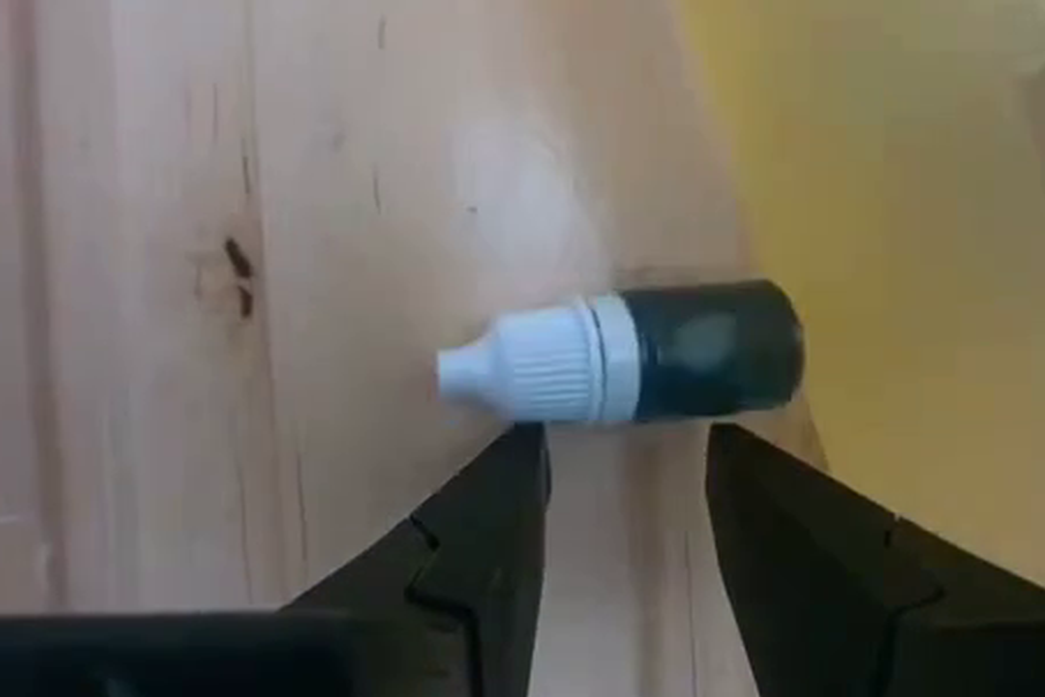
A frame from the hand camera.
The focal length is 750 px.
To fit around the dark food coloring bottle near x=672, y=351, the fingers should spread 1.7 cm.
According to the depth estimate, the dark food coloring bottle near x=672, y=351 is 9.8 cm from the camera.
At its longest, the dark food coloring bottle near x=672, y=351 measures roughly 4.9 cm.
